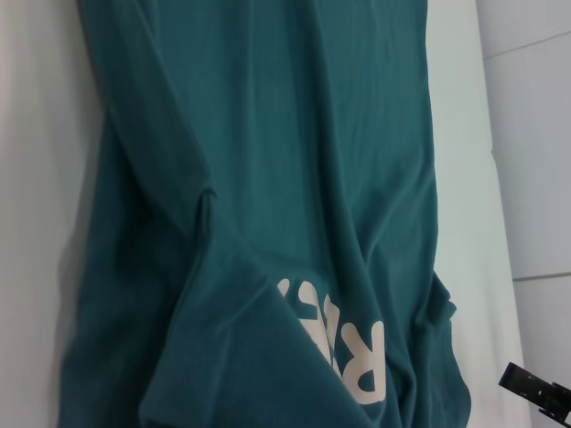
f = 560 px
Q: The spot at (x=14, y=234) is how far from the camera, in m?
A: 0.189 metres
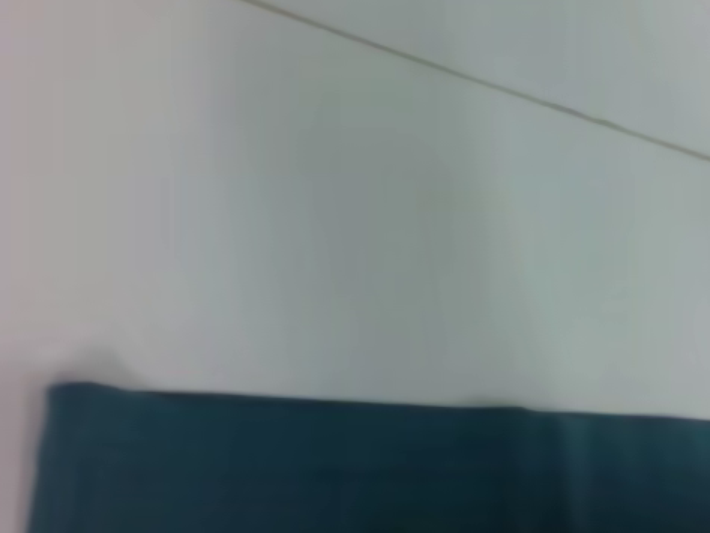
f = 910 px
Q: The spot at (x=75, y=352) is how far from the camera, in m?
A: 0.255 metres
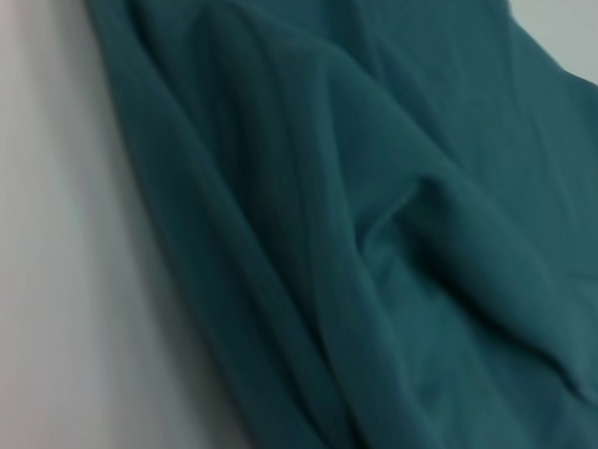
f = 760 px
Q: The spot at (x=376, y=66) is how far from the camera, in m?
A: 0.339 metres
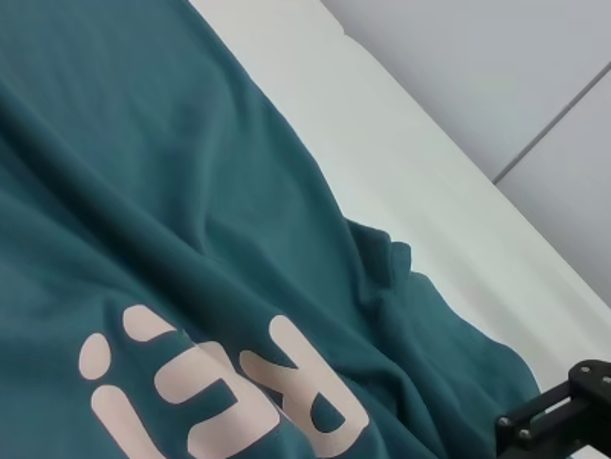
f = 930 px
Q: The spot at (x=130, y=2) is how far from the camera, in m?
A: 0.541 metres
